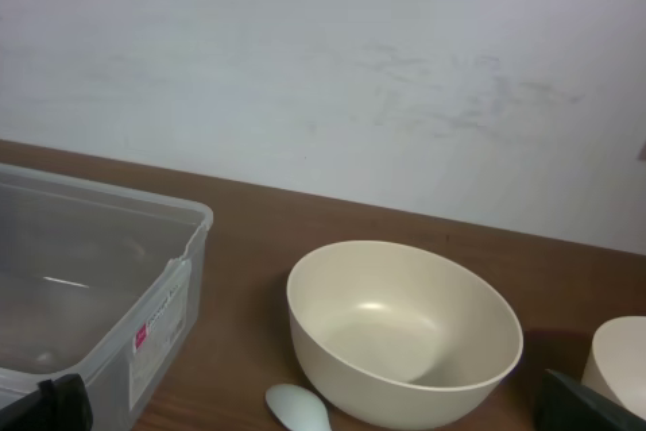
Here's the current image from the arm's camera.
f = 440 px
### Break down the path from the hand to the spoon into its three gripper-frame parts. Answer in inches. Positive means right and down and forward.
-0.1, 6.1, 5.8

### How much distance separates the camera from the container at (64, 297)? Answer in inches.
14.5

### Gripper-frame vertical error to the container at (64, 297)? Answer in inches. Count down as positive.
5.0

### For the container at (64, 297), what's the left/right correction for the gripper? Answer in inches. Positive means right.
-8.0

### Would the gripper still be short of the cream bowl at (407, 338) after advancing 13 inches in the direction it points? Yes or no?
no

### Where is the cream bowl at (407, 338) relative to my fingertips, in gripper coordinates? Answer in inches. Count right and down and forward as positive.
3.6, 6.4, 9.3

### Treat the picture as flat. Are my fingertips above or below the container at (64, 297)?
below

